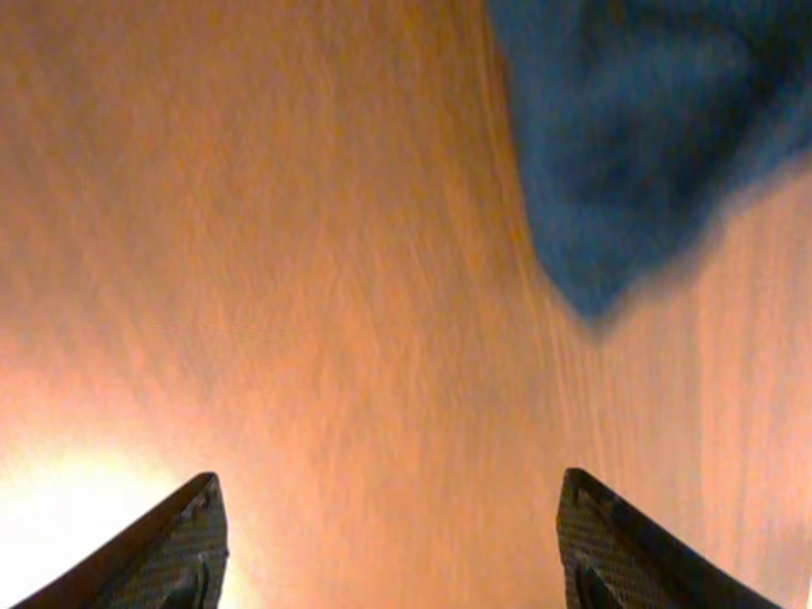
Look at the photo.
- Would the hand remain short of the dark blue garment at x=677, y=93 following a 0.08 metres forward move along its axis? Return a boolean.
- true
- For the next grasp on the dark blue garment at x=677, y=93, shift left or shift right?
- From what I can see, right.
